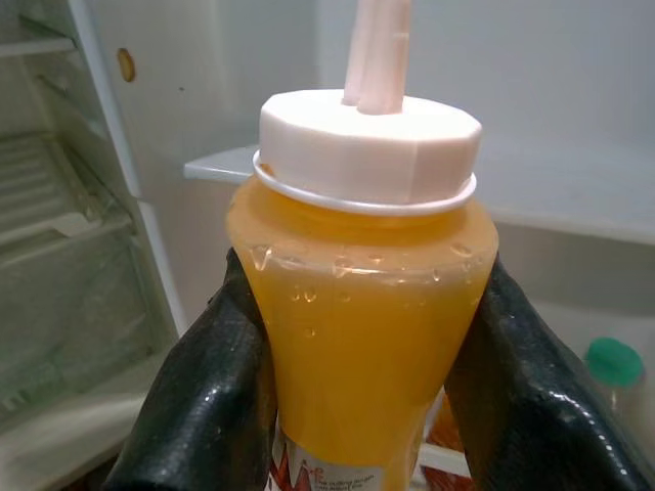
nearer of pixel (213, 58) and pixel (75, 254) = pixel (213, 58)
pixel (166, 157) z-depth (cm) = 21
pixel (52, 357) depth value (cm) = 46
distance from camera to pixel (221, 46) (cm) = 21
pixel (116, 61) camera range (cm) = 18
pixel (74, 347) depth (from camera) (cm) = 47
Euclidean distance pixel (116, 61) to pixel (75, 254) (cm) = 30
